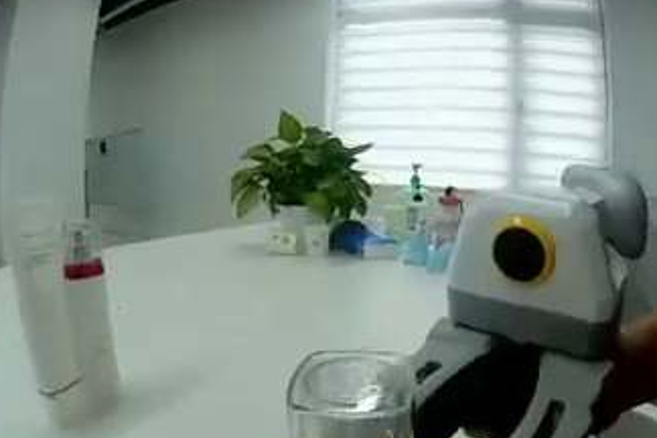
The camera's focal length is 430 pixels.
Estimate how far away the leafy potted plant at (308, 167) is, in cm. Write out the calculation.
Actual size ≈ 27.0 cm
Edge pixels: (287, 224), (323, 131)
Size in the image = sqrt((323 - 287)^2 + (224 - 131)^2) = 100 px
Distance = focal length * actual size / size in the image = 430 * 27.0 / 100 = 116.1 cm
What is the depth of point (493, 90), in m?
2.241
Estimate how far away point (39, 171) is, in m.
2.154
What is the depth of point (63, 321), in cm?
27.8
